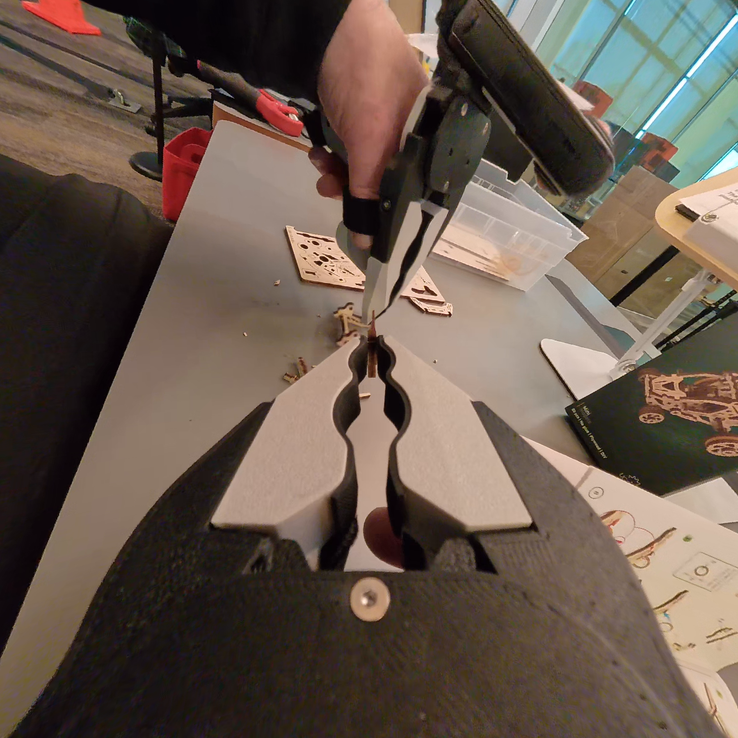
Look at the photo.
- Who's farther from the camera here, the point at (x=675, y=634) or the point at (x=670, y=256)? Answer in a sentence.
- As for the point at (x=675, y=634) and the point at (x=670, y=256), the farther away is the point at (x=670, y=256).
- Is the point at (x=481, y=503) more remote from the camera than the point at (x=151, y=160)?
- No.
- Distance, the point at (x=670, y=256) to the point at (x=675, y=634) (inches)? Answer in a sentence.
- The point at (x=670, y=256) and the point at (x=675, y=634) sit about 74.6 inches from each other.
